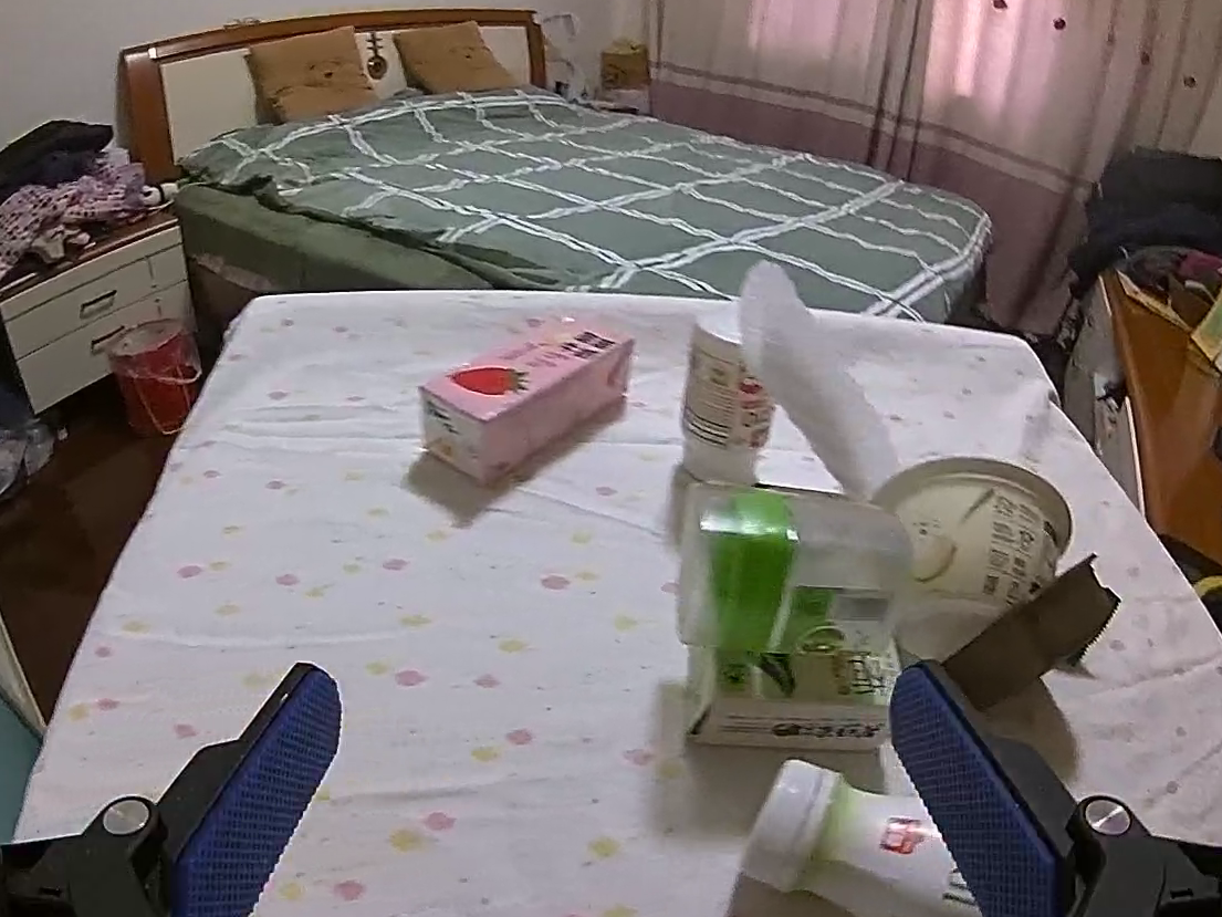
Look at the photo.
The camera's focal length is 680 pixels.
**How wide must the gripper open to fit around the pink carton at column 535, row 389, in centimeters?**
Looks like 5.8 centimeters.

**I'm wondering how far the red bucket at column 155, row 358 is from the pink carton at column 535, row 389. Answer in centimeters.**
I get 163.3 centimeters.

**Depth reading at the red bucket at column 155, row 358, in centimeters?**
146.9 centimeters from the camera.

